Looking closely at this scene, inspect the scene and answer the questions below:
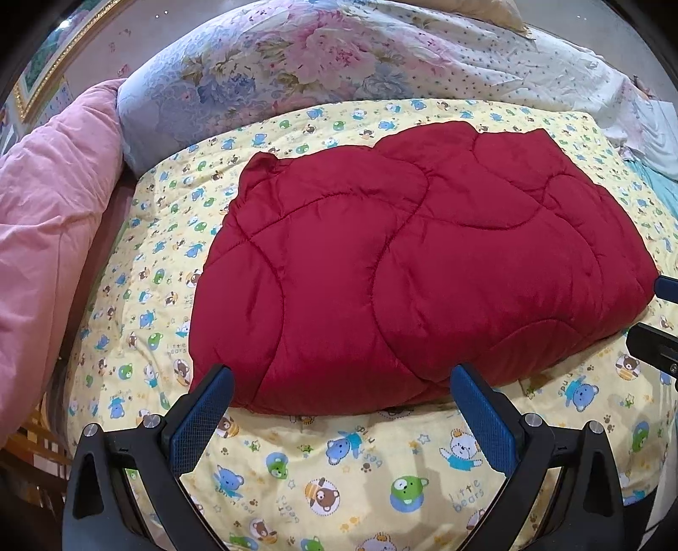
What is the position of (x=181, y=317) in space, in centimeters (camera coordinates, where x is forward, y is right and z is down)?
(29.4, -20.8, 4.6)

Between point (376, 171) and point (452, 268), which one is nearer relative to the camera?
point (452, 268)

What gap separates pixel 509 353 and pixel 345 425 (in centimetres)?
13.8

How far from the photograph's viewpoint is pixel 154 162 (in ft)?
1.803

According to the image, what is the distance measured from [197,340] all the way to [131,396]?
20.0 centimetres

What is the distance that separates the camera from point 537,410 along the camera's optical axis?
0.165 meters

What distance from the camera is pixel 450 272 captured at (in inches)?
6.45

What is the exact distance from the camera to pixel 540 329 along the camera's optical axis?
141mm

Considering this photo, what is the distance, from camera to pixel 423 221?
0.644ft

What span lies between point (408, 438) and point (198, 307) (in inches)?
7.65

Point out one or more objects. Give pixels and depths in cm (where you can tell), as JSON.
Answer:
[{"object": "yellow bear-print bedsheet", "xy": [339, 466], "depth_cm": 16.4}, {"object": "floral quilt", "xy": [296, 59], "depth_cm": 42.5}, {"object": "spotted white sheet", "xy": [529, 68]}, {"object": "red quilted garment", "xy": [406, 263], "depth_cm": 17.6}, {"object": "pink duvet", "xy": [46, 221]}]

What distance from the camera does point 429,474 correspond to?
0.135 metres

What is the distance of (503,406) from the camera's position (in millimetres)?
69

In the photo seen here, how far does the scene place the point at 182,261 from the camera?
1.198ft

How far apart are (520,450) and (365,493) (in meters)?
0.137

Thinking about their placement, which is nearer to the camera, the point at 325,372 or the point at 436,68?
the point at 325,372

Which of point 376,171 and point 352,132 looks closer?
point 376,171

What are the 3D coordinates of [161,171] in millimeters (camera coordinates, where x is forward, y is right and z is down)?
(535, -485, -300)
